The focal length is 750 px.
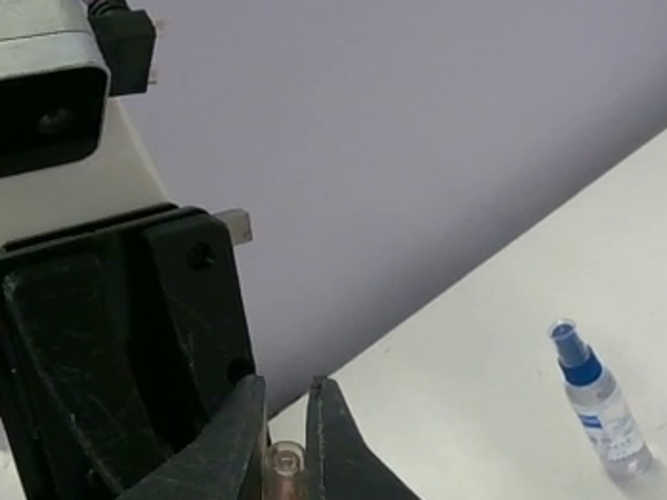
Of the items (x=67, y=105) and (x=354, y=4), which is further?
(x=354, y=4)

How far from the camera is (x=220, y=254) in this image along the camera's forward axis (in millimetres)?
196

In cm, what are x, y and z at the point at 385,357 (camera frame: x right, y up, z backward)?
(5.0, -10.6, -73.2)

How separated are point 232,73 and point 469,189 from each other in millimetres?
278

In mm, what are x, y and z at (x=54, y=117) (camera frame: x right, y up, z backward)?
(-65, 31, -175)

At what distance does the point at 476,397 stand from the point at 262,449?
54.3 centimetres

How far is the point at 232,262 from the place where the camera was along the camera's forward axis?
197 millimetres

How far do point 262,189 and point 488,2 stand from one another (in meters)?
0.283

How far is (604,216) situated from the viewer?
0.727 metres

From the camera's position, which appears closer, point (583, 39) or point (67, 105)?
point (67, 105)

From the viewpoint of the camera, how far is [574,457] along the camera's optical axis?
529 millimetres

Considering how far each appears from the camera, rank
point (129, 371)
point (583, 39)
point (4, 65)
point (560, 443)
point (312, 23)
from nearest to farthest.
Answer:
1. point (4, 65)
2. point (129, 371)
3. point (560, 443)
4. point (312, 23)
5. point (583, 39)

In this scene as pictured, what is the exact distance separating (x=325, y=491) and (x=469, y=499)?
0.497 metres

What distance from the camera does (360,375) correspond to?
2.395ft

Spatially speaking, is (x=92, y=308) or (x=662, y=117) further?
(x=662, y=117)

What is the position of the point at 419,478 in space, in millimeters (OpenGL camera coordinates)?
(68, -182, -587)

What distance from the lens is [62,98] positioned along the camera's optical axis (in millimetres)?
170

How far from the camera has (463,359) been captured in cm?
67.2

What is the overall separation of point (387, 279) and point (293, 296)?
0.104 m

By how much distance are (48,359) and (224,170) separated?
1.787 ft

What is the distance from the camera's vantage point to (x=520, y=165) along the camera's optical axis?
2.660 ft

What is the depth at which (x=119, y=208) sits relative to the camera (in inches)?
7.85

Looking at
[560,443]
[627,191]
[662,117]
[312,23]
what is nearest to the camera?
[560,443]
